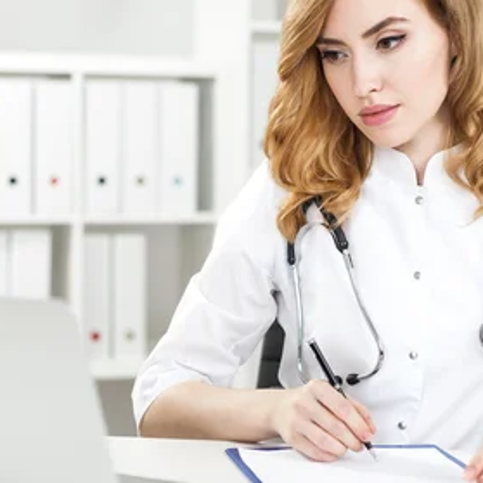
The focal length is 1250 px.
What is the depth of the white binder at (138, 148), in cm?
305.1
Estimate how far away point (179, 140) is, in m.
3.076
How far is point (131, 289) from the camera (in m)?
3.109
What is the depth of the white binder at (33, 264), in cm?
302.3
